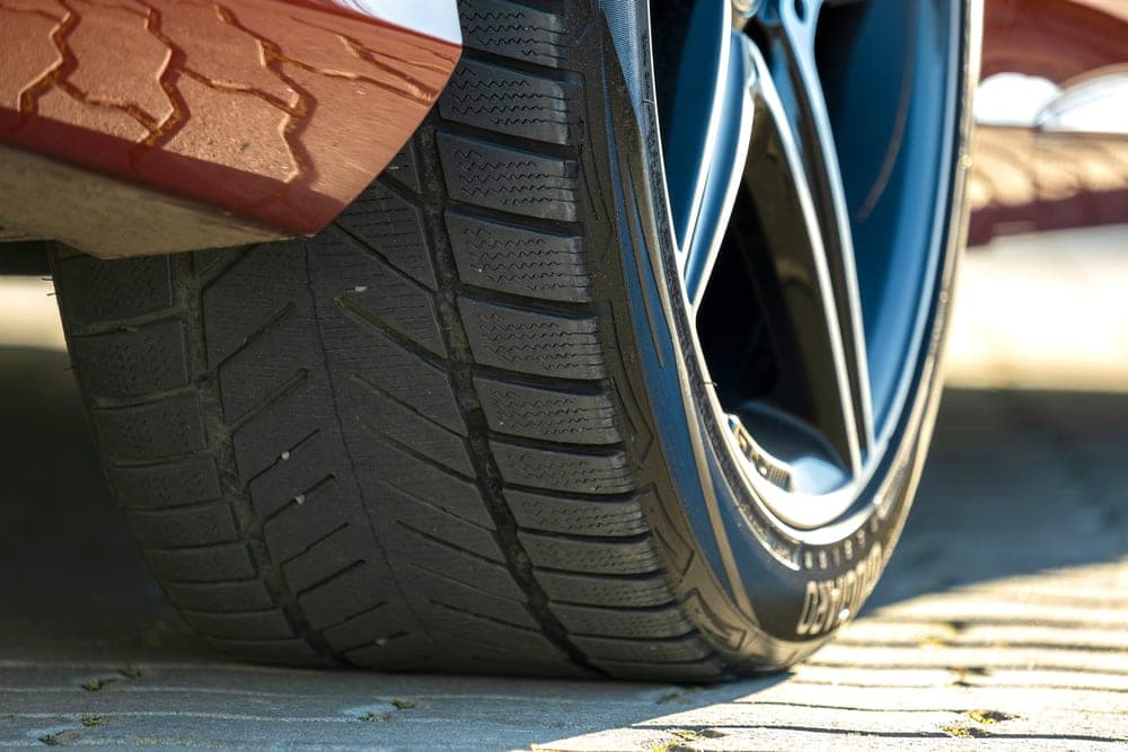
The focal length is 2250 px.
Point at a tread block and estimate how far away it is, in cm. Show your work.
Location: (519, 259)
Endpoints: (447, 232), (590, 281)
Span in the image = √((590 − 447)² + (281 − 232)²) = 151 px
True span ≈ 4.7 cm
Distance from the camera = focal length × true span ÷ span in the image = 2250 × 4.7 ÷ 151 = 70.0 cm
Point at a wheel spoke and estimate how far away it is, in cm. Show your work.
Location: (801, 277)
Endpoints: (747, 47), (852, 470)
Span in the image = √((852 − 747)² + (470 − 47)²) = 436 px
True span ≈ 16.6 cm
Distance from the camera = focal length × true span ÷ span in the image = 2250 × 16.6 ÷ 436 = 85.7 cm
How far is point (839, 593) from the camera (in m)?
0.837
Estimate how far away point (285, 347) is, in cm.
72.2
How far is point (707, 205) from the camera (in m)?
0.777
